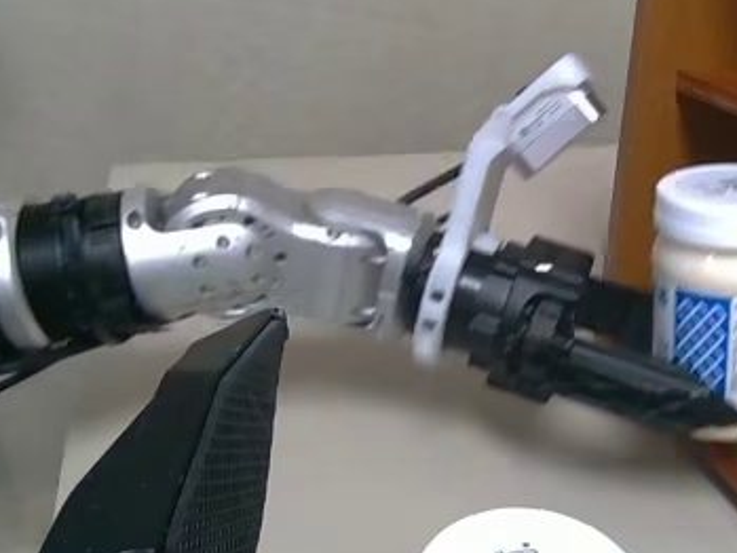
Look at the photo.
Question: I'd like the distance from the camera to the point at column 353, row 210.
A: 20.8 centimetres
B: 33.9 centimetres
C: 55.3 centimetres
Answer: B

Question: How far away does the point at column 216, row 532 sit from the point where this was shot?
A: 5.8 centimetres
B: 8.2 centimetres
Answer: B

Question: camera to the point at column 695, row 72 distance pls
A: 62.8 centimetres
B: 34.7 centimetres
C: 113.7 centimetres
Answer: B

Question: the depth at the point at column 670, row 469?
A: 37.1 centimetres
B: 20.6 centimetres
Answer: A

Question: How long would a straight line from the point at column 695, row 72 to the point at column 567, row 376 be?
A: 8.3 centimetres
B: 4.7 centimetres
C: 2.6 centimetres
D: 14.6 centimetres
Answer: D

Question: Checking: how far is the point at column 246, row 134 from the point at column 353, row 210?
A: 66.2 centimetres
B: 119.9 centimetres
C: 36.5 centimetres
D: 217.3 centimetres
Answer: A

